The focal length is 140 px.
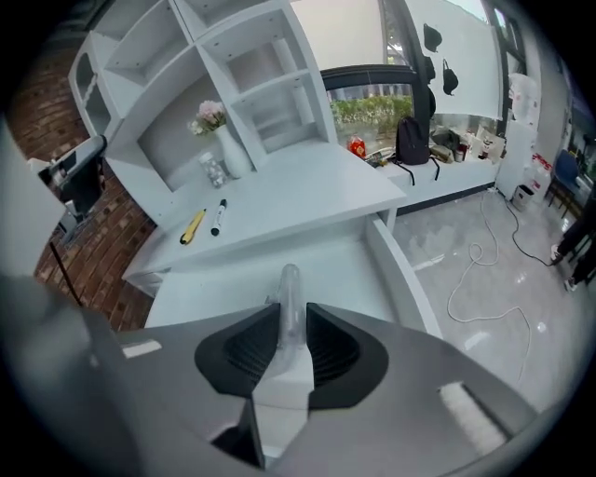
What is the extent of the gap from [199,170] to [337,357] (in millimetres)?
1048

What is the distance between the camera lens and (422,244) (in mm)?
864

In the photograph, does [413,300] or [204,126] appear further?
[204,126]

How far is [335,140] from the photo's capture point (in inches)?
16.02

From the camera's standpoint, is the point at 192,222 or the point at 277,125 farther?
the point at 277,125

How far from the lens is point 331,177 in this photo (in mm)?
255

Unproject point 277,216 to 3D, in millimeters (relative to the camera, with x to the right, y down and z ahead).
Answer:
(-31, -31, 221)

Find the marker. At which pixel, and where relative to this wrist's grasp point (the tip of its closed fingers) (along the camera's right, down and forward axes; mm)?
[219,216], offset (-160, -95, 173)

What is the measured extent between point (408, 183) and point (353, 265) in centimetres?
100.6

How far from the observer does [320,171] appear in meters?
0.29

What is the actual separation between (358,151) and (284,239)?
42.23 inches

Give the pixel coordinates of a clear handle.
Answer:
[289,288]

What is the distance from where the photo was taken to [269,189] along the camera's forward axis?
311mm

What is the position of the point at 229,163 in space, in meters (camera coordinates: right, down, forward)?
(-0.254, -0.275, 0.469)

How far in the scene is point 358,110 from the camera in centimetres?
97.0

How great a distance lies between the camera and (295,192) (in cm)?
25.8

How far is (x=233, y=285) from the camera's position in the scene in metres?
0.32

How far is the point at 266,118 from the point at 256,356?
2.843 ft

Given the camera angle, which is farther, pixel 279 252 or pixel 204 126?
pixel 204 126
